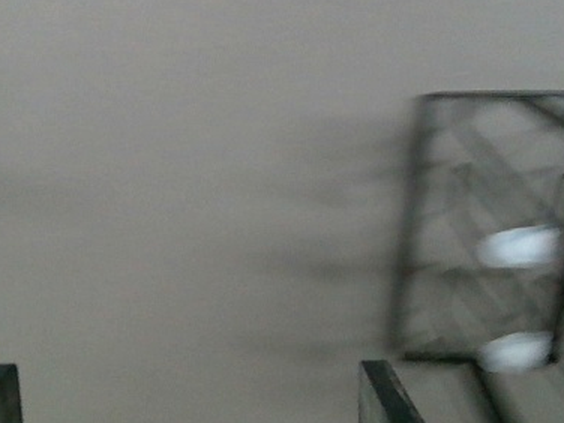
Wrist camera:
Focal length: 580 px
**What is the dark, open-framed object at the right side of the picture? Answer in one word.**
Rack

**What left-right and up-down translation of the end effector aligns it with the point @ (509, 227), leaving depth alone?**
right by 23.0 cm / up by 0.0 cm

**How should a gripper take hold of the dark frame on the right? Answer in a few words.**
Gently pinch one thin outer bar.

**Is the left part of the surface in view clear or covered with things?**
The left part of the surface is clear, apart from the dark gripper tip at the bottom edge.

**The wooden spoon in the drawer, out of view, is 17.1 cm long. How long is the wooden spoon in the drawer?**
The wooden spoon in the drawer is 17.1 cm long.

